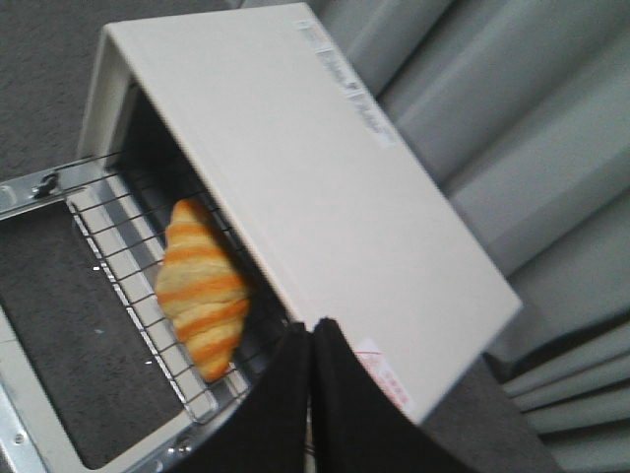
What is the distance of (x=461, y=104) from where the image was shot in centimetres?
53.8

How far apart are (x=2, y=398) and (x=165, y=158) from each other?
247 millimetres

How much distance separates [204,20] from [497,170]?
0.352 metres

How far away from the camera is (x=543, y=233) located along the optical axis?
53.5 cm

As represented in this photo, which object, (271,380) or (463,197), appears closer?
(271,380)

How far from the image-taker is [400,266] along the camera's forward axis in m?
0.363

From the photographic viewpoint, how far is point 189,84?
1.133 feet

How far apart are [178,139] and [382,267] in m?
0.169

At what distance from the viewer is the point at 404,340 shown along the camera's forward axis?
1.084 ft

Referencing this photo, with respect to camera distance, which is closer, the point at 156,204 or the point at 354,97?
the point at 354,97

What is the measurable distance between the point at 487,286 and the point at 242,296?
20.2 centimetres

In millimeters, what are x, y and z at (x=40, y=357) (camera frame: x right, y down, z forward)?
(-230, 108, 402)

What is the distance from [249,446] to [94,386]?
40.3 centimetres

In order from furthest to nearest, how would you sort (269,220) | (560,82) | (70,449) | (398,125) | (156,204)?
(398,125), (560,82), (156,204), (70,449), (269,220)

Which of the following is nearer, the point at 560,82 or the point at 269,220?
the point at 269,220

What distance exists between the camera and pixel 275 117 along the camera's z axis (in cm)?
37.3

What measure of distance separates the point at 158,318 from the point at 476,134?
1.301 ft

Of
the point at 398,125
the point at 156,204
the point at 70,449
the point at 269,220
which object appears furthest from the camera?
the point at 398,125

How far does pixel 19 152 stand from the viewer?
0.474m

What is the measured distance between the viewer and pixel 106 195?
1.467 feet

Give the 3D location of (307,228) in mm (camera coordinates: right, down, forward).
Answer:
(-8, 2, 336)

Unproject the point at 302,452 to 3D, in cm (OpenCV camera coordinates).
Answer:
(-0.2, 3.0, 6.4)

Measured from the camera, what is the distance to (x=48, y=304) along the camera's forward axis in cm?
42.3
